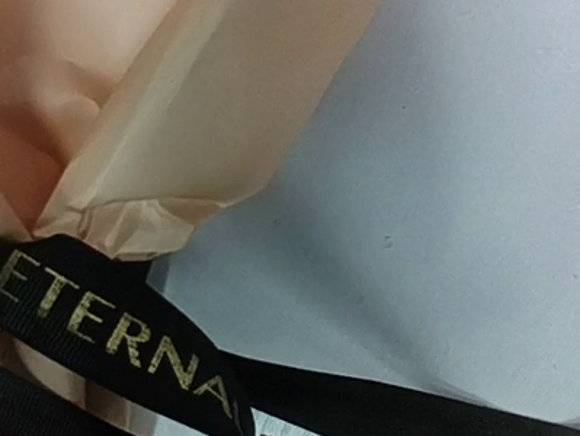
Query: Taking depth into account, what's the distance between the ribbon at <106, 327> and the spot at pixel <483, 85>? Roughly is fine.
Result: Just about 13 centimeters.
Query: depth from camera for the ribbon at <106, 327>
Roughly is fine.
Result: Its depth is about 9 centimeters.
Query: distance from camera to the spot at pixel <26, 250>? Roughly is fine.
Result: The spot at pixel <26, 250> sits about 9 centimeters away.
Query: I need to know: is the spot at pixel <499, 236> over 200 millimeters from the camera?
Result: no
